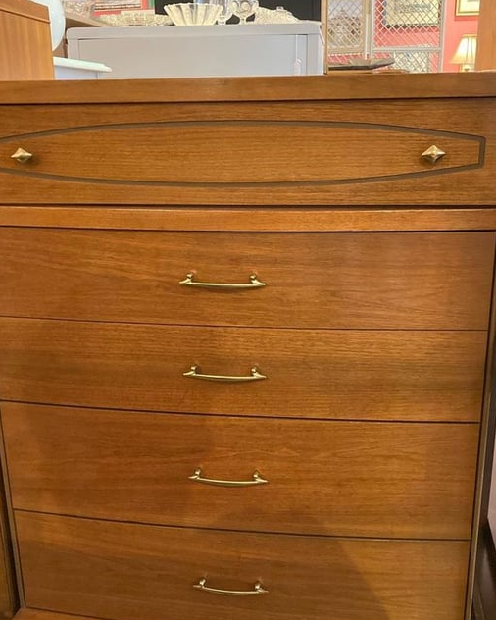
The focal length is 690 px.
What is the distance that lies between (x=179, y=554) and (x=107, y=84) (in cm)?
68

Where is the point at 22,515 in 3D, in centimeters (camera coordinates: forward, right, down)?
(106, -35, 32)

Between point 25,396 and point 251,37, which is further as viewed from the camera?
point 251,37

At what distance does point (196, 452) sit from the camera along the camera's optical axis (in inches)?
38.7

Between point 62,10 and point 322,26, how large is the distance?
2.29 feet

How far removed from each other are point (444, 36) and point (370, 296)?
4.21 m

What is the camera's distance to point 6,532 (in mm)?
1081

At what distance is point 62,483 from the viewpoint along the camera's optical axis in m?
1.04

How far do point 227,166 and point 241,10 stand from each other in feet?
2.45

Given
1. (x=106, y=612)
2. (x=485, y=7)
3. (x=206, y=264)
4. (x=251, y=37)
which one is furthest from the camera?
(x=485, y=7)

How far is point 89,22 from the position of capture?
1578 mm

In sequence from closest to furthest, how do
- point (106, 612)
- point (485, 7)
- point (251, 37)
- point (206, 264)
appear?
point (206, 264)
point (106, 612)
point (251, 37)
point (485, 7)

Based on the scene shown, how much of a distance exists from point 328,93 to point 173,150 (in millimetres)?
207

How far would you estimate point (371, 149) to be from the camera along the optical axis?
84 centimetres

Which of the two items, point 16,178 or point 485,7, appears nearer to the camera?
point 16,178

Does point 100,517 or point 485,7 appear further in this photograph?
point 485,7

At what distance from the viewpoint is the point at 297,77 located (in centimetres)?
83

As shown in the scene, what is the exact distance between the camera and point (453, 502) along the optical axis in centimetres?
95

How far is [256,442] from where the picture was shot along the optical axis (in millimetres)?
965

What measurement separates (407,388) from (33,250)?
21.4 inches

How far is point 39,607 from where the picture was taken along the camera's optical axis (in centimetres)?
111

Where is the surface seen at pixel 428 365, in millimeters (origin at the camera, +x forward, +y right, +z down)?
(902, 239, 73)

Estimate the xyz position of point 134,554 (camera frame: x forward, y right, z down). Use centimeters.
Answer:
(105, -17, 38)
